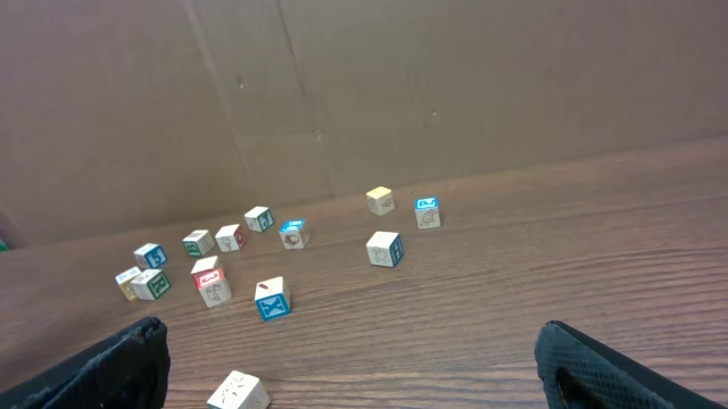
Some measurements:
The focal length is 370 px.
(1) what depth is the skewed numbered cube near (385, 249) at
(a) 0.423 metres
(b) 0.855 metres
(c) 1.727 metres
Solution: a
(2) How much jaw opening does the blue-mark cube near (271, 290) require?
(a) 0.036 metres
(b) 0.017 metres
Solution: a
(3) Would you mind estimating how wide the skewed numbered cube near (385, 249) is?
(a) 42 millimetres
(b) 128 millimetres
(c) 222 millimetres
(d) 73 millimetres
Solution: a
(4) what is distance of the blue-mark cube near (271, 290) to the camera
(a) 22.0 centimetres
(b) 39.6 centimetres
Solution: b
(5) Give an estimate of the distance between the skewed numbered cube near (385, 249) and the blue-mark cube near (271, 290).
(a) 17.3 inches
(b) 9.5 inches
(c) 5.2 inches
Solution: c
